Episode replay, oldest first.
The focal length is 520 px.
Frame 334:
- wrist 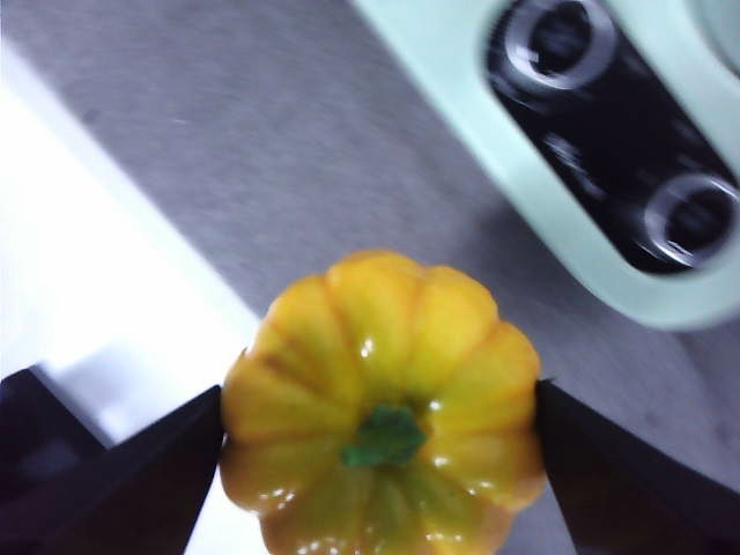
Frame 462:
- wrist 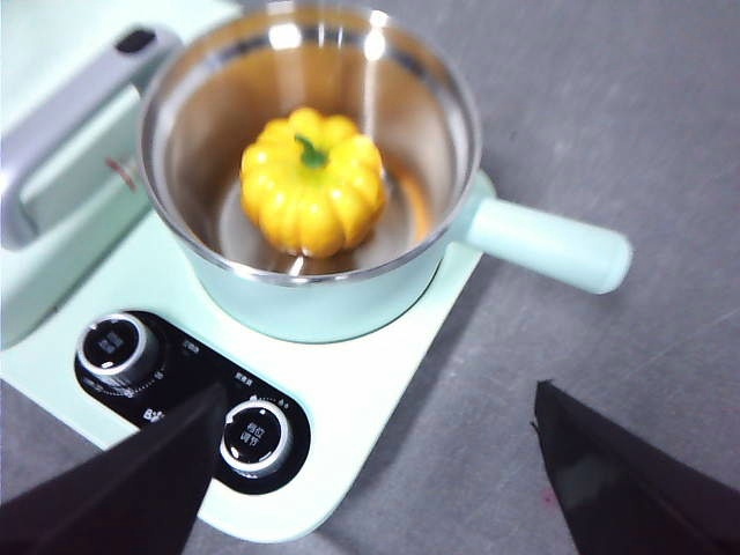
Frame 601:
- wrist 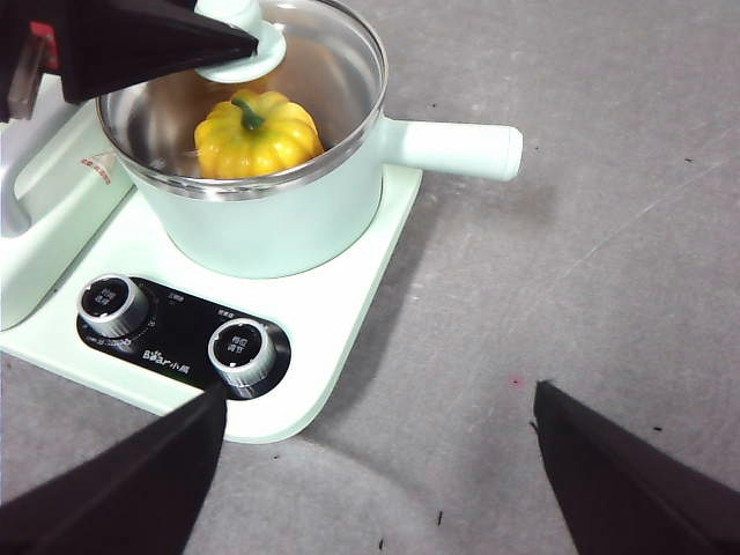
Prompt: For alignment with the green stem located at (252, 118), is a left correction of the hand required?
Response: yep

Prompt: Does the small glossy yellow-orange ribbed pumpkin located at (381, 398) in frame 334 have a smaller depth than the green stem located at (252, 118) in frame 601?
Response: yep

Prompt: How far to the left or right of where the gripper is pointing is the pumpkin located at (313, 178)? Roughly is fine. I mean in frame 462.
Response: 3 centimetres to the left

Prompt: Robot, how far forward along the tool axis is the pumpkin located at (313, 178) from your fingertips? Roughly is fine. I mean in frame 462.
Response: 17 centimetres

